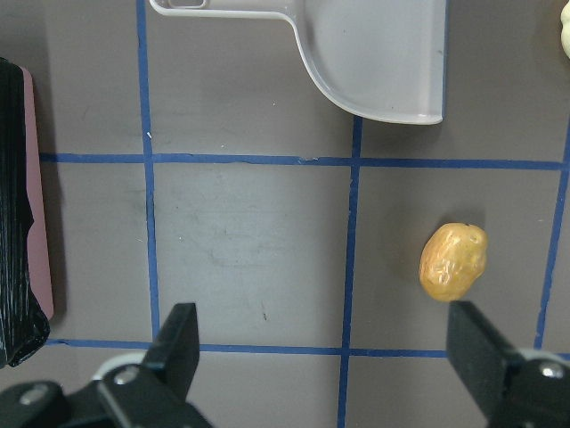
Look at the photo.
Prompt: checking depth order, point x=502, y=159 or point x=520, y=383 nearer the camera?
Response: Point x=520, y=383

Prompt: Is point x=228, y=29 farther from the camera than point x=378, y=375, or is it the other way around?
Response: Point x=378, y=375

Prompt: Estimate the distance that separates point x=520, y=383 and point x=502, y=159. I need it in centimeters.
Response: 43.6 cm

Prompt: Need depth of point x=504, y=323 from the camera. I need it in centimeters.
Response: 50.9 cm

